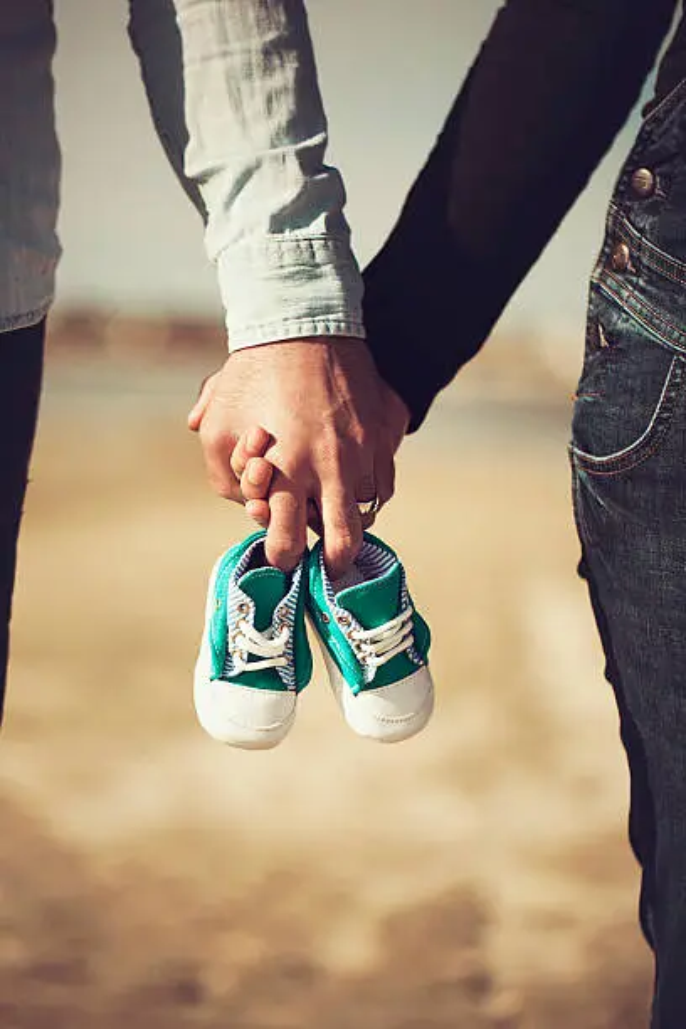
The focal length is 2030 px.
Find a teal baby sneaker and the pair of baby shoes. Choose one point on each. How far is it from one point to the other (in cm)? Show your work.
Teal baby sneaker: at (253, 649), depth: about 100.9 cm
Pair of baby shoes: at (283, 656), depth: about 101.9 cm
Offset in the image plane: about 1.5 cm
Depth offset = 101.9 - 100.9 = 1.0 cm
Distance = sqrt(offset in the image plane^2 + depth offset^2) = sqrt(1.5^2 + 1.0^2) = 1.8 cm
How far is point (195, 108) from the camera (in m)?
0.961
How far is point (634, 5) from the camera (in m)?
0.973
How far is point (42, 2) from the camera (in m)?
0.981
